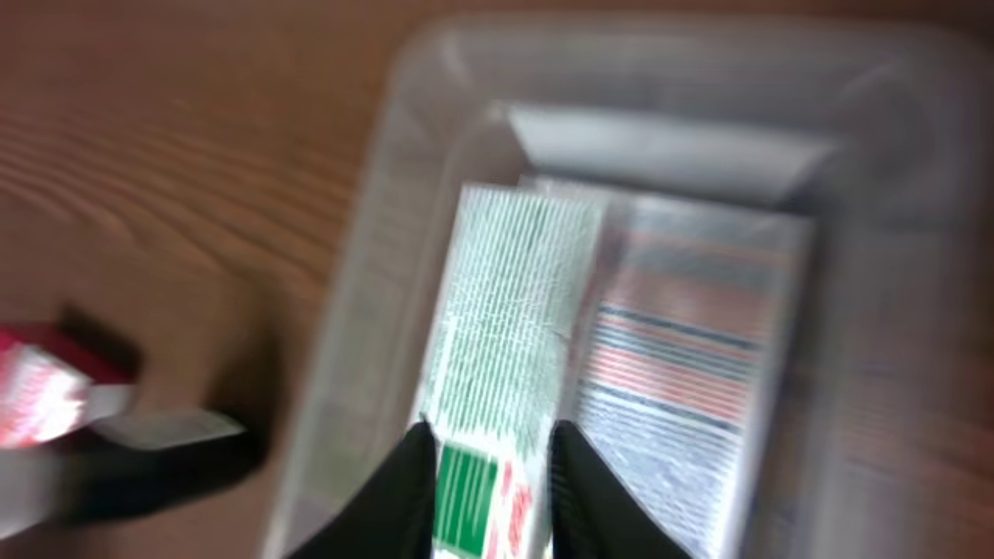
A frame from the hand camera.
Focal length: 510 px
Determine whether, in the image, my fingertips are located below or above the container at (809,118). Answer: The fingertips appear below the container at (809,118) in the image.
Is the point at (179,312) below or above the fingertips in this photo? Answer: The point at (179,312) appears above the fingertips in the photo.
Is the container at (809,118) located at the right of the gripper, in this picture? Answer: yes
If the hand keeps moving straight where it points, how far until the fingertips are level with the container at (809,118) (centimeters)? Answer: Something like 13.3 cm.
